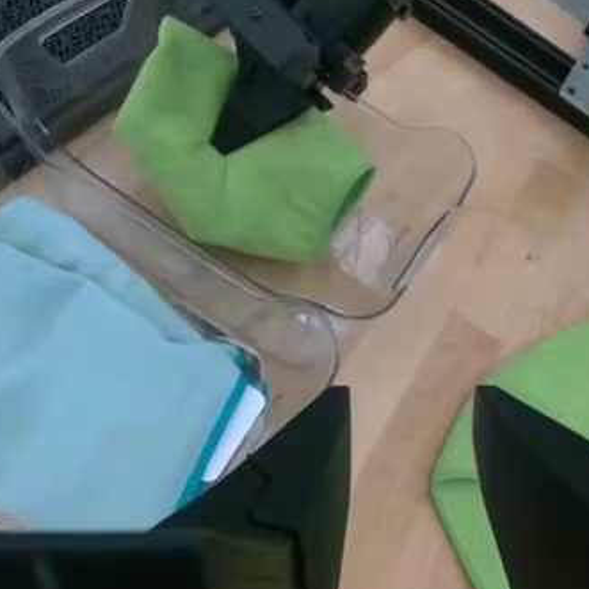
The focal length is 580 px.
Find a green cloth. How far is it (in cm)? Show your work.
Position in the image: (260, 201)
Opposite edges: (131, 90), (335, 230)
Apparent span = sqrt((335 - 131)^2 + (230 - 90)^2) = 247 px
Real span: about 13.9 cm
Distance = focal length * real span / apparent span = 580 * 13.9 / 247 = 32.6 cm
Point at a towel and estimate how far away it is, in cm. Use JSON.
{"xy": [24, 378], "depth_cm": 29.0}
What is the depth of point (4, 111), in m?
0.39
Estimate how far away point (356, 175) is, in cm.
34.4
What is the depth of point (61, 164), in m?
0.40
